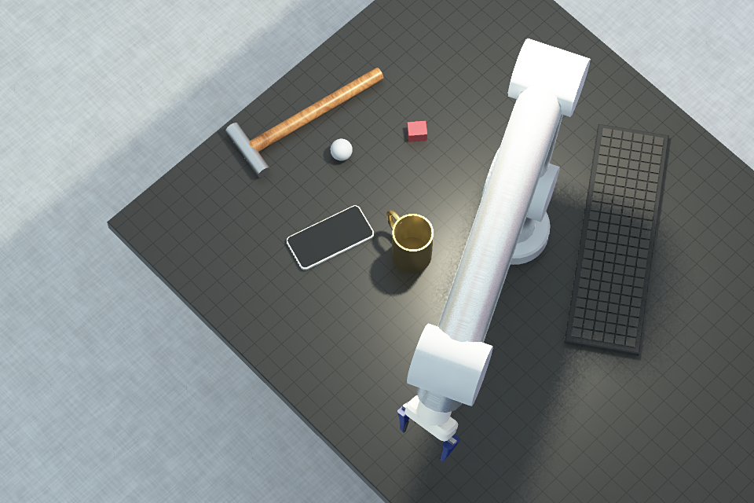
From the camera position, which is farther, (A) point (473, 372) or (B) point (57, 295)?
(B) point (57, 295)

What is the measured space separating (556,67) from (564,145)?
465mm

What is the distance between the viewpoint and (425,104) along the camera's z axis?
3513 mm

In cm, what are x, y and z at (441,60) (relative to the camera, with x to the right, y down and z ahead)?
(11.9, -35.6, 355.3)

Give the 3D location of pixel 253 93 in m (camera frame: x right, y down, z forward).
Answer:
(-0.273, -0.350, 4.217)

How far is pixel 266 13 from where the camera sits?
14.113ft

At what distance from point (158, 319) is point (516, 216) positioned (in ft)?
4.036

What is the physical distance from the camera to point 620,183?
11.253ft

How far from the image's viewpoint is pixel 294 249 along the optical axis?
338.2cm

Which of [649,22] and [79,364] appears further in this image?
[649,22]

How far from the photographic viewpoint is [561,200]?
343.4 cm

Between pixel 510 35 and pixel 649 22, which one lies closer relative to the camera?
pixel 510 35

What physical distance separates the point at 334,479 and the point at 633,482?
821 mm

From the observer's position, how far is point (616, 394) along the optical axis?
10.763 ft

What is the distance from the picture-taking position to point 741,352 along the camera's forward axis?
3.314m

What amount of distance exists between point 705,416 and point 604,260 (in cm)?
32.9

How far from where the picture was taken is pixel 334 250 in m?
3.382
